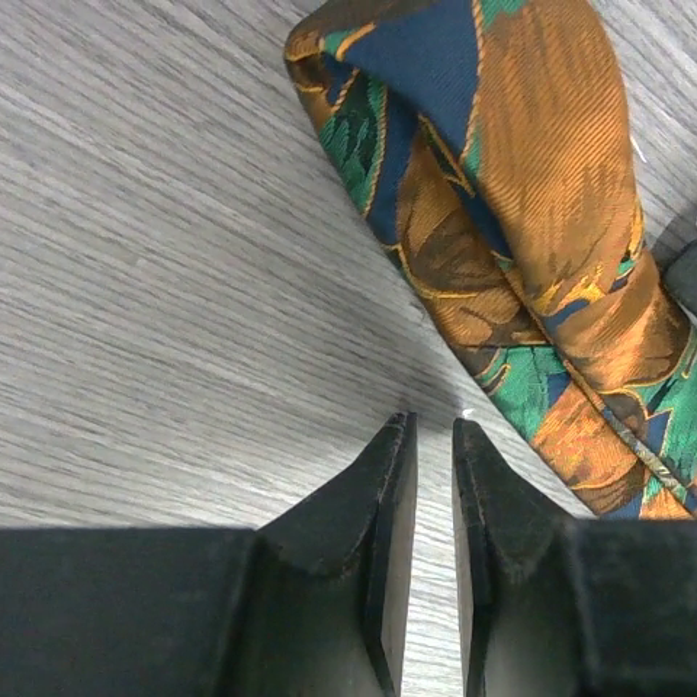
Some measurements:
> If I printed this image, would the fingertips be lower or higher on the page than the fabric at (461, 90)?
lower
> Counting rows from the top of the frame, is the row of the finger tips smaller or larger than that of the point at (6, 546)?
smaller
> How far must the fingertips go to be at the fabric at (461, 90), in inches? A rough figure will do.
3in
